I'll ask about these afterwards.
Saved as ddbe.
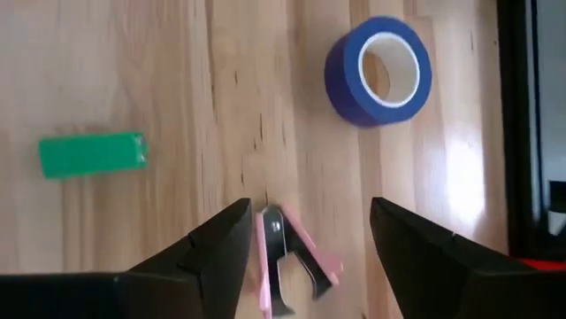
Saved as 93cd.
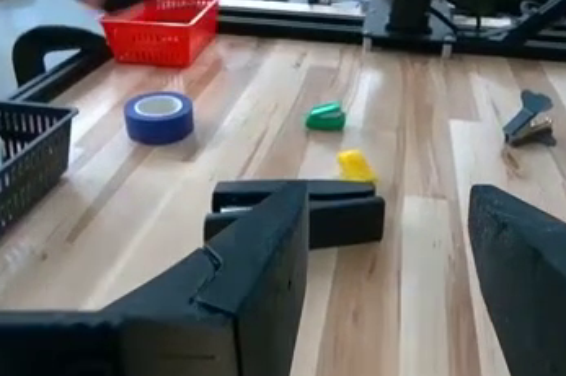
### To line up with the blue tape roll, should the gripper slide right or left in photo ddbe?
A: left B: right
B

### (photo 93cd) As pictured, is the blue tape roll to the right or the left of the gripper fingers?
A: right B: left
B

